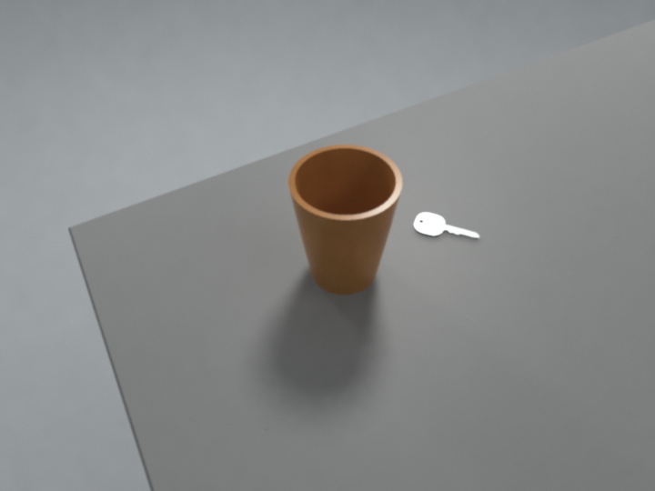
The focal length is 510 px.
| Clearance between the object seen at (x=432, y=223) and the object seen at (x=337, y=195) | 1.8 inches |
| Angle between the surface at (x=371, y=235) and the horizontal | 83 deg |
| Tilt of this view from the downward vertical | 42 deg |
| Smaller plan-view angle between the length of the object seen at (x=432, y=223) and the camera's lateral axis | 21 deg |
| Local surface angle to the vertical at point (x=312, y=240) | 7 deg |
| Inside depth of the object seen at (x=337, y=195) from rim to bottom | 3.4 inches |
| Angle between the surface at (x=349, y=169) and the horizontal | 84 deg |
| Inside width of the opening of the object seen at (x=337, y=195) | 2.6 inches |
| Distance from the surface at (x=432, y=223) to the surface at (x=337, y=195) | 3.7 inches |
